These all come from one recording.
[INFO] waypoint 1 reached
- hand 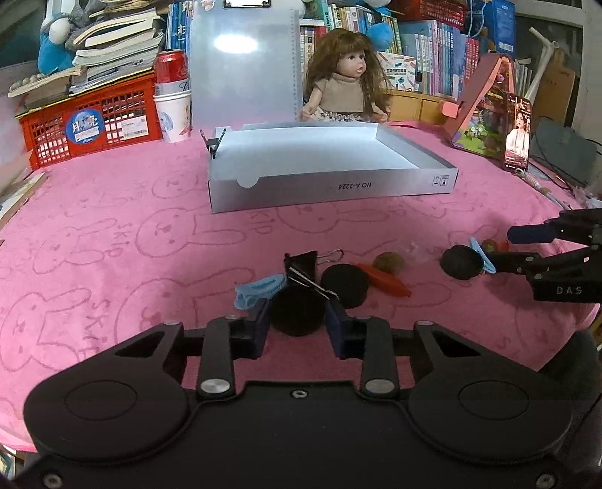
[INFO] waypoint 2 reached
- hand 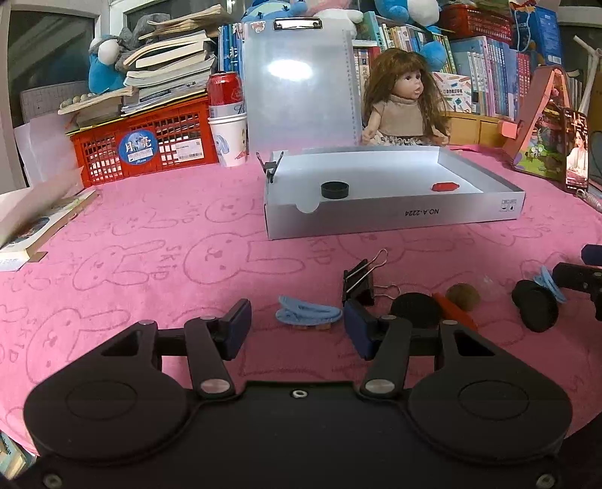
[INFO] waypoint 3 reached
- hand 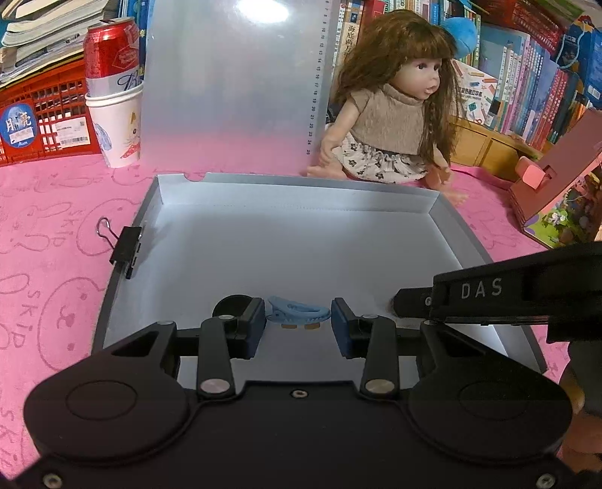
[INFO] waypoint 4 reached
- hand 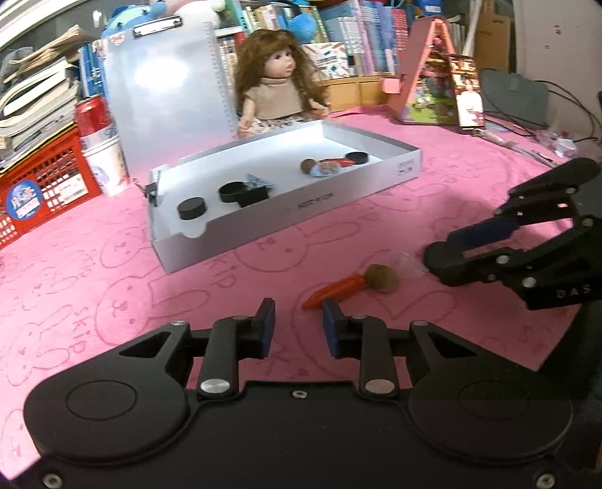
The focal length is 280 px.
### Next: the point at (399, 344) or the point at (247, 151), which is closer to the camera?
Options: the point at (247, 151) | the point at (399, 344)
the point at (399, 344)

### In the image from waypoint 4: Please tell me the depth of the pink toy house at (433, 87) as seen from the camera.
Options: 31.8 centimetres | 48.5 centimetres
48.5 centimetres

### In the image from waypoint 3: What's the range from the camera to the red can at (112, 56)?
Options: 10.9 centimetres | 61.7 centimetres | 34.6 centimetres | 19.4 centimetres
19.4 centimetres

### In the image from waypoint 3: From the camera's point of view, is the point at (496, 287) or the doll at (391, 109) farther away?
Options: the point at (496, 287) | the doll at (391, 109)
the doll at (391, 109)

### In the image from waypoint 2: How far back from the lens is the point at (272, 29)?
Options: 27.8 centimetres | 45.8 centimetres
45.8 centimetres

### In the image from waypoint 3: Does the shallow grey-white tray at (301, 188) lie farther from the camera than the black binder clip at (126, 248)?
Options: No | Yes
Yes

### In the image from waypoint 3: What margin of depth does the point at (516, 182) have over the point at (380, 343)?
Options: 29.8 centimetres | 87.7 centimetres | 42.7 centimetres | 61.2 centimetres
29.8 centimetres

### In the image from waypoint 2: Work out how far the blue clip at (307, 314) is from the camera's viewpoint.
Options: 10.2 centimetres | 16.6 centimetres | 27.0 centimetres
16.6 centimetres

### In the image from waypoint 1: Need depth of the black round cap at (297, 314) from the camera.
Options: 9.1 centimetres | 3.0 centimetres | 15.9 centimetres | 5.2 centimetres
15.9 centimetres

